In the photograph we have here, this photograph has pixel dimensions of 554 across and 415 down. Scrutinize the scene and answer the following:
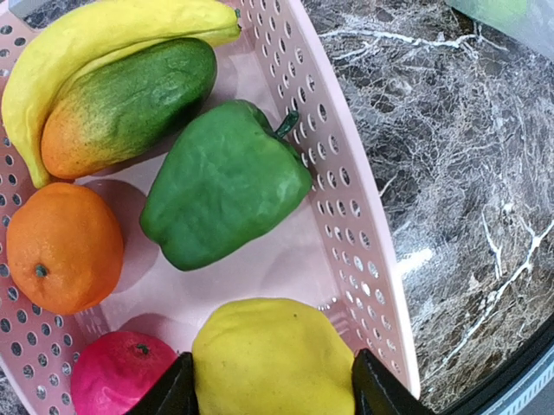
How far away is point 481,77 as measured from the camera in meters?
0.210

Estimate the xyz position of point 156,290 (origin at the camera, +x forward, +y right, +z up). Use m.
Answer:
(0.185, -0.076, -0.055)

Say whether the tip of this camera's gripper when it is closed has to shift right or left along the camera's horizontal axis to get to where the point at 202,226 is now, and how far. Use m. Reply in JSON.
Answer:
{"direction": "left", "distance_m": 0.032}

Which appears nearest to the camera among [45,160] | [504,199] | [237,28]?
[45,160]

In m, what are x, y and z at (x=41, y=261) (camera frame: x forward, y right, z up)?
(0.115, -0.112, -0.026)

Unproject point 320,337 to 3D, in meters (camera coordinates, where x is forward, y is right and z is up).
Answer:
(0.091, 0.017, -0.043)

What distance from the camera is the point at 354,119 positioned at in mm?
199

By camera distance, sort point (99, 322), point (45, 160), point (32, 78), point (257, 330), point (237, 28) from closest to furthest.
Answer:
1. point (257, 330)
2. point (32, 78)
3. point (45, 160)
4. point (237, 28)
5. point (99, 322)

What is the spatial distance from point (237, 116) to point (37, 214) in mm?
114

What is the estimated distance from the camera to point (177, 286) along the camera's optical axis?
0.612 feet

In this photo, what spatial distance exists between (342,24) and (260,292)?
0.685 ft

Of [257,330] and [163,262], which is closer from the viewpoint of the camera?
[257,330]

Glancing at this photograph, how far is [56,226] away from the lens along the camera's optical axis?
0.398 ft

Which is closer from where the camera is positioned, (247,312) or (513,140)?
(247,312)

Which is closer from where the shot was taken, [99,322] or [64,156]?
[64,156]

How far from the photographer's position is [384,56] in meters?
0.200

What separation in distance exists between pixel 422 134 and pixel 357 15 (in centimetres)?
11.0

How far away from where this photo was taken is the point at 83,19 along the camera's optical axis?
4.43 inches

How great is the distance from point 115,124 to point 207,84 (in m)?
0.054

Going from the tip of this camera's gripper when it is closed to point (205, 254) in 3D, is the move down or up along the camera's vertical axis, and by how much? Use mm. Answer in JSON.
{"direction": "up", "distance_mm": 33}

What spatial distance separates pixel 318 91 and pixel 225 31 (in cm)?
7.8

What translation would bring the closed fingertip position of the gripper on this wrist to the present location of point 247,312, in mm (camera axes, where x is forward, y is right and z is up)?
(3, -10, 19)

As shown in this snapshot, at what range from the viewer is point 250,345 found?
3.25 inches

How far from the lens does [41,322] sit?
0.142 metres

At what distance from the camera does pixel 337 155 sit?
0.126 m

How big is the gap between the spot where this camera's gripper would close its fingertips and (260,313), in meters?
0.020

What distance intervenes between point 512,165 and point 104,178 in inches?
13.67
